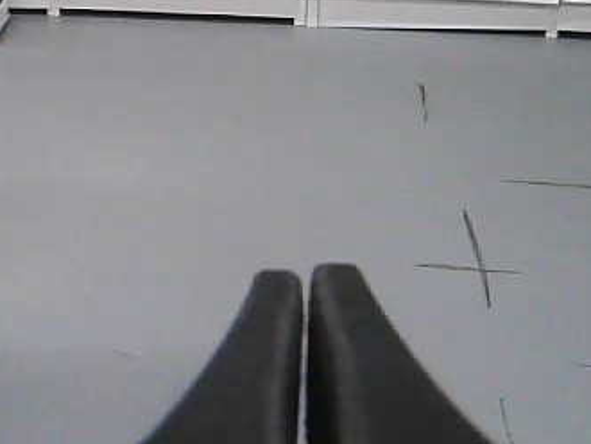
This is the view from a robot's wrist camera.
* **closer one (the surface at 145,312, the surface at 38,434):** the surface at 38,434
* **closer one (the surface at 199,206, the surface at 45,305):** the surface at 45,305
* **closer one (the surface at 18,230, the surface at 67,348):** the surface at 67,348
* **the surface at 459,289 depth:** 6 feet
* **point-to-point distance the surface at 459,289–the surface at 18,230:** 3 feet
